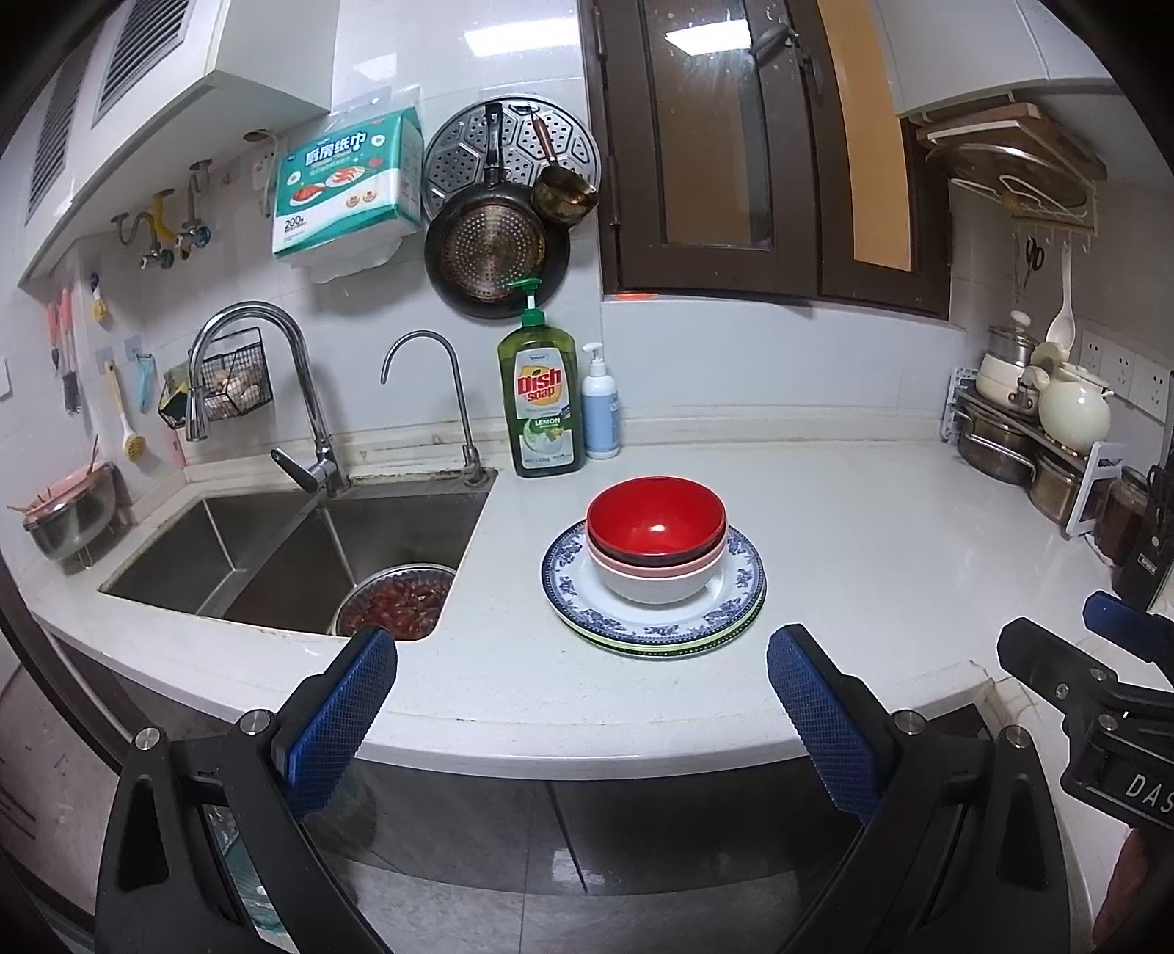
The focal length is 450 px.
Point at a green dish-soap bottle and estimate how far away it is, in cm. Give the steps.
Pixel: (540, 372)
Endpoints: (502, 381), (577, 372)
Size in the image = √((577 - 502)² + (381 - 372)²) = 76 px
Real size ≈ 10.8 cm
Depth = focal length · real size / size in the image = 450 · 10.8 / 76 = 63.9 cm
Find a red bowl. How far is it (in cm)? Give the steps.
Pixel: (646, 521)
Endpoints: (586, 521), (726, 521)
Size in the image = 726 - 586 = 140 px
Real size ≈ 12.3 cm
Depth = focal length · real size / size in the image = 450 · 12.3 / 140 = 39.5 cm
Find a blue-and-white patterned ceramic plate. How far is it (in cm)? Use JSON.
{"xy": [706, 617], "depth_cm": 37.1}
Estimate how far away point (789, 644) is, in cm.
9.7
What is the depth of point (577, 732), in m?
0.306
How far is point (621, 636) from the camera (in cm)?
35.8
